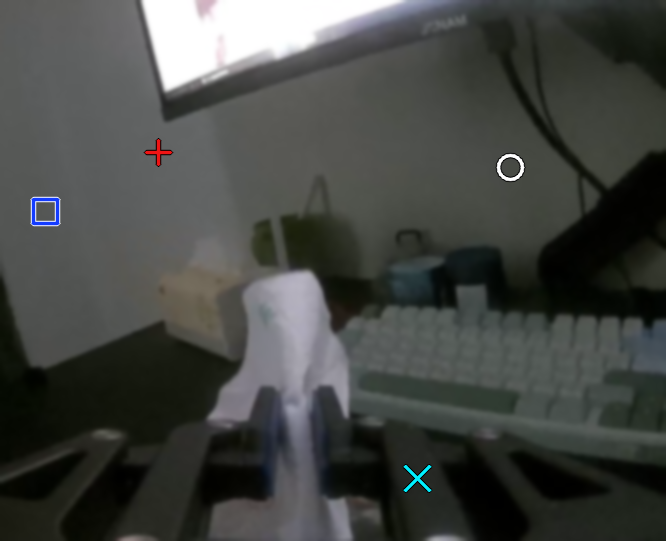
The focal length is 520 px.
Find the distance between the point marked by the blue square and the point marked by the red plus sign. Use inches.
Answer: approx 19.2 inches
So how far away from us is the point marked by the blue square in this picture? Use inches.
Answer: 47.5 inches or so.
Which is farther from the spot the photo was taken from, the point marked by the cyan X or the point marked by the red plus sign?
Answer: The point marked by the red plus sign is more distant.
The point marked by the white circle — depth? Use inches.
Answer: Close to 21.9 inches.
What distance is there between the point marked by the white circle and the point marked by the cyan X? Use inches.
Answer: 21.1 inches
